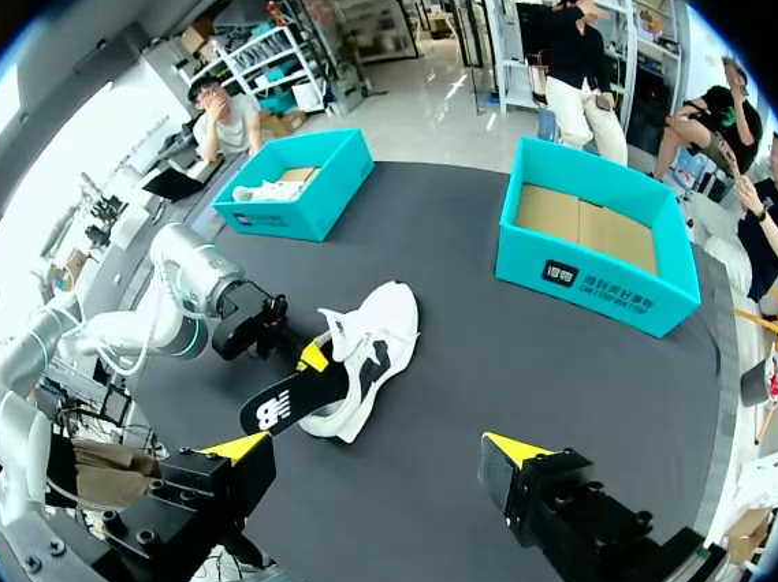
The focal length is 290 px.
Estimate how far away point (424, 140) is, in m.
2.002
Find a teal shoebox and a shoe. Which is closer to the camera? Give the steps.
Teal shoebox: at (339, 155), depth ≈ 58.3 cm
Shoe: at (373, 338), depth ≈ 43.7 cm
Comparison: 43.7 < 58.3
Closer to the camera: shoe
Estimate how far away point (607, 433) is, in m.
0.329
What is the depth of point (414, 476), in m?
0.402
